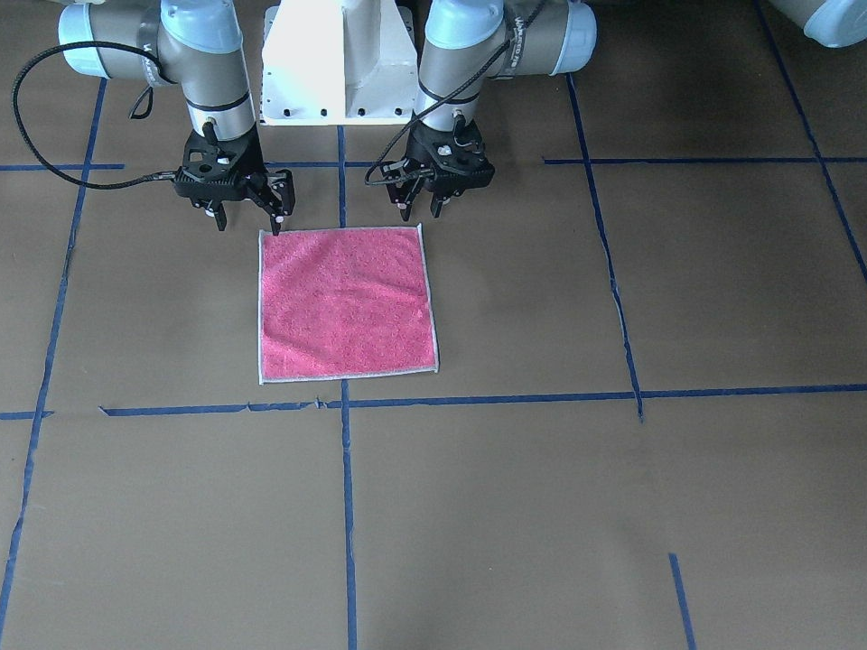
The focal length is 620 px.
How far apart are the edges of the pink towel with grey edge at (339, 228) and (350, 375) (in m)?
0.23
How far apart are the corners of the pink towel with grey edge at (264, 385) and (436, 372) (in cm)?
23.5
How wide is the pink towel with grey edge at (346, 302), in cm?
24.5
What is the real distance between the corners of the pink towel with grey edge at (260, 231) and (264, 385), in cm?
24.0
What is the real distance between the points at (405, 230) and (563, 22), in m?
0.36
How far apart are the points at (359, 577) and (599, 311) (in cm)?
49.8
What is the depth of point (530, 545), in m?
0.77
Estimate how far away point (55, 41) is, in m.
1.08
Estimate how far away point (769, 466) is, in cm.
82.2
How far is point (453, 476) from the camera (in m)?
0.80
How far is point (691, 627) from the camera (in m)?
0.74
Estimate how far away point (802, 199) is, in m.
1.01
